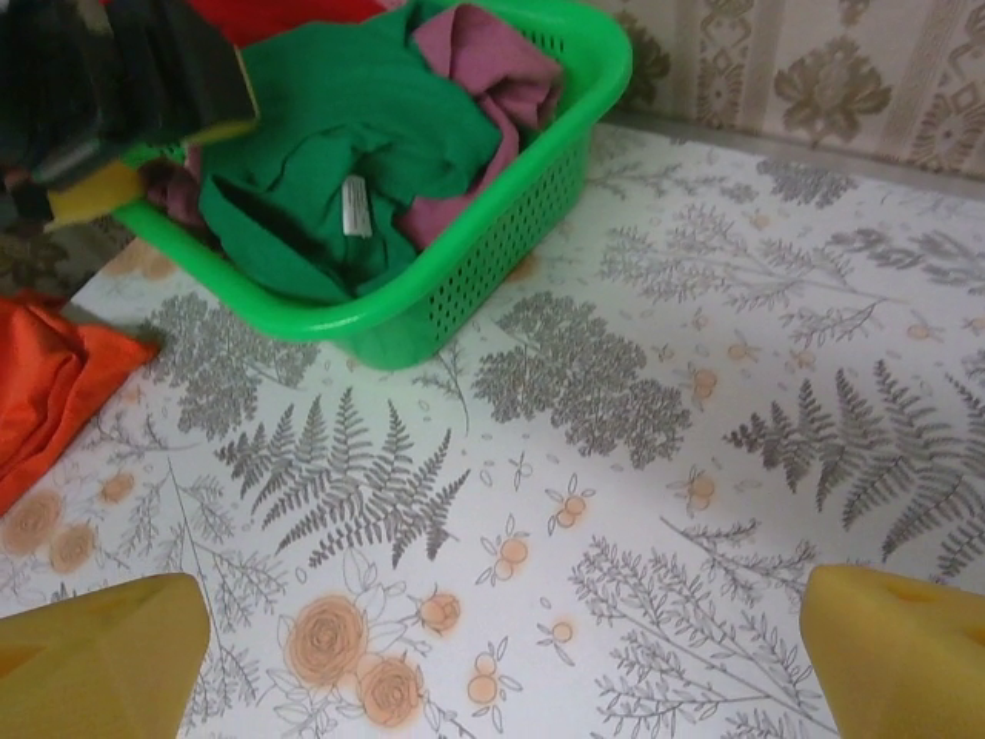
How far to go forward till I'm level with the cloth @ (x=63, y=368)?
27.0 centimeters

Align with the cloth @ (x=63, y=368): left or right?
left

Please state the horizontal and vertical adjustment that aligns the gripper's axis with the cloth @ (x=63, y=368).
left 27.0 centimeters; down 8.5 centimeters

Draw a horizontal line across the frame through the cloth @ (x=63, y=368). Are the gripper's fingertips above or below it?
below

